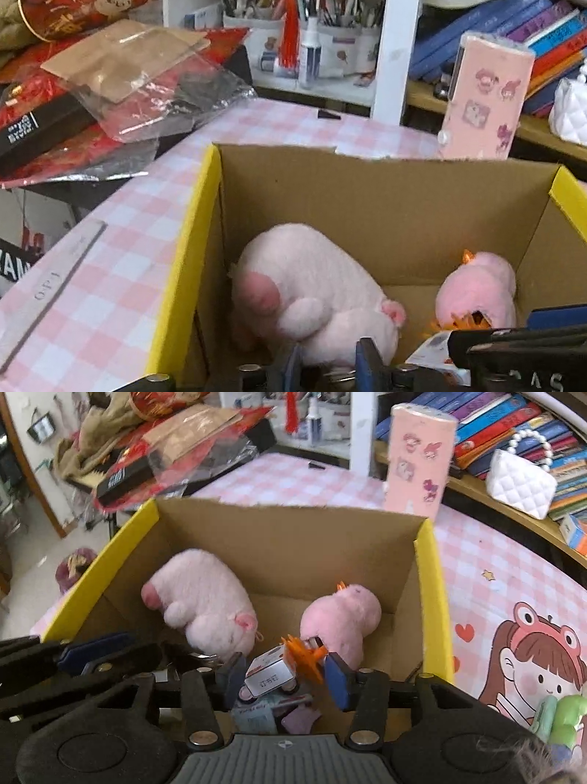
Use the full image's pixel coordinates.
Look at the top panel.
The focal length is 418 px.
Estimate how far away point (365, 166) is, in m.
0.25
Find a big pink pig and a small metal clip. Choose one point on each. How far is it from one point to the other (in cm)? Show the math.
Big pink pig: pixel (311, 296), depth ≈ 22.0 cm
Small metal clip: pixel (340, 375), depth ≈ 23.2 cm
Gap across the image ≈ 5.0 cm
Depth gap = 23.2 - 22.0 = 1.2 cm
Distance = sqrt(gap across the image^2 + depth gap^2) = sqrt(5.0^2 + 1.2^2) = 5.1 cm
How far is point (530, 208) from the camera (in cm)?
27.7
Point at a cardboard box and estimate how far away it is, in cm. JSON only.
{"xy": [384, 192], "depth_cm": 26.1}
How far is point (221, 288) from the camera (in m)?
0.23
